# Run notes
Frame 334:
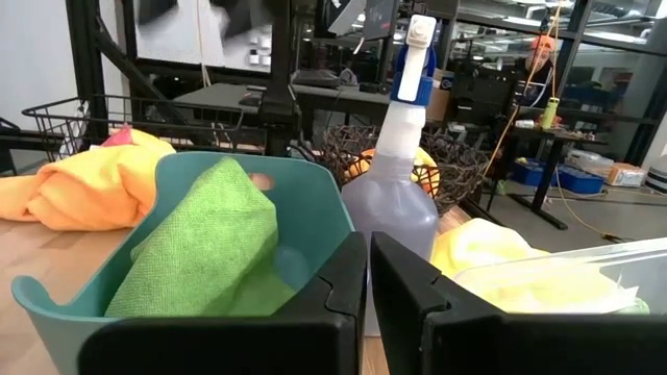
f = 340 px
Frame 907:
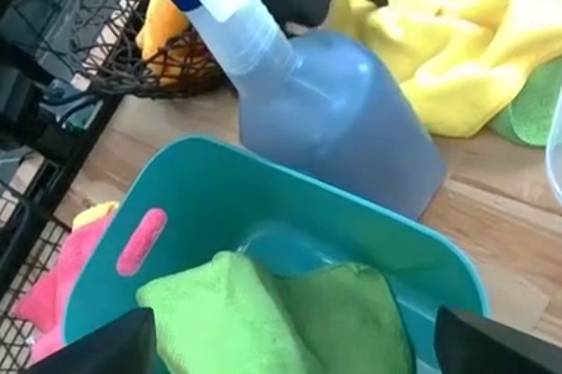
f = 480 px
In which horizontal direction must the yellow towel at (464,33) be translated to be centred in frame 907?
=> Left.
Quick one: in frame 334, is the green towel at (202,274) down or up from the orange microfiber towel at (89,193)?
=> Down.
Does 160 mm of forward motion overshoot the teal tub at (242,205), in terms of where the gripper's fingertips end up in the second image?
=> No.
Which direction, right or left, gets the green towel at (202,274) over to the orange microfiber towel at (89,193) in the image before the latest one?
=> Left.
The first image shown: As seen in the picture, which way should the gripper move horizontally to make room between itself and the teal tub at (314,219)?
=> Right.
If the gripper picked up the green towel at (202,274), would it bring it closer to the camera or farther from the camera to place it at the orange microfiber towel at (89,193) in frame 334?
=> Farther.
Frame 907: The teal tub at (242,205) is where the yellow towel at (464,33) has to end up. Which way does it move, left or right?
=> Left.
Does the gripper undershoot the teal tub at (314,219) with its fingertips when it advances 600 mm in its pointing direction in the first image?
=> No.
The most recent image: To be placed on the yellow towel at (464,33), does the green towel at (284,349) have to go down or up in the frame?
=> Up.
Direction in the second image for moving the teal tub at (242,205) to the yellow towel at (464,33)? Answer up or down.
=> Up.
